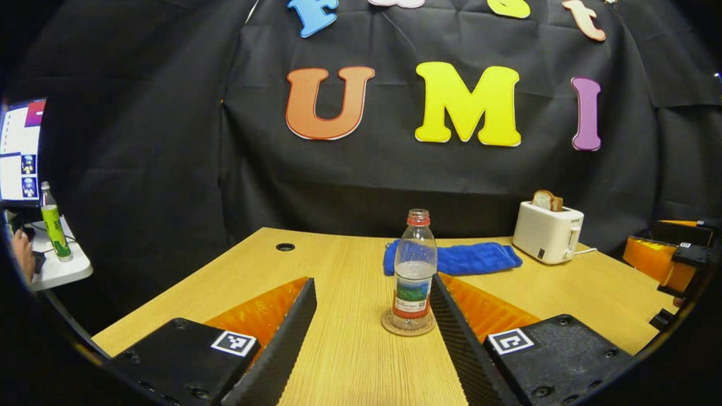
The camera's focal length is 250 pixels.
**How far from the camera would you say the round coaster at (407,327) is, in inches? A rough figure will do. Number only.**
13

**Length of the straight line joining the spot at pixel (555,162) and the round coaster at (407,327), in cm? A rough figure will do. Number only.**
71

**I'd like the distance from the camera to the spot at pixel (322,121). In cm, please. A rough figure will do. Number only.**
70

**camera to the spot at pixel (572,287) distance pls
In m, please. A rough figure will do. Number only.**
0.37

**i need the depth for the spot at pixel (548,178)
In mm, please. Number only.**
620

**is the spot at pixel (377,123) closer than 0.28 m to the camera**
no

